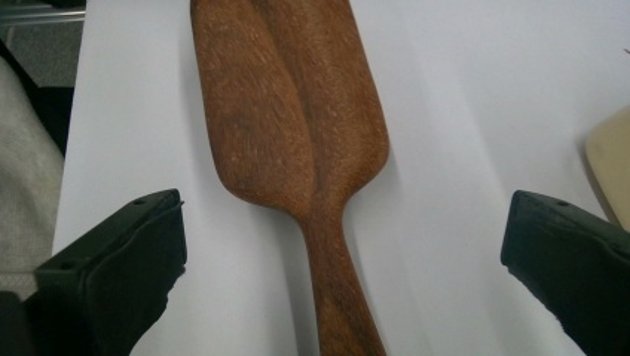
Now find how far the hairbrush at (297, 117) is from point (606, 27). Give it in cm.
Roughly 23.7 cm.

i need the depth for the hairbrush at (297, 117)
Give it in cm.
The camera is 14.1 cm from the hairbrush at (297, 117).

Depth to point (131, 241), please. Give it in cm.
I'd estimate 6.7 cm.

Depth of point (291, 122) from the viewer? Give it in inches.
It's about 5.5 in away.

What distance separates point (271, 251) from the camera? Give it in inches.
Around 6.3 in.

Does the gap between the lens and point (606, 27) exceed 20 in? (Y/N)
N

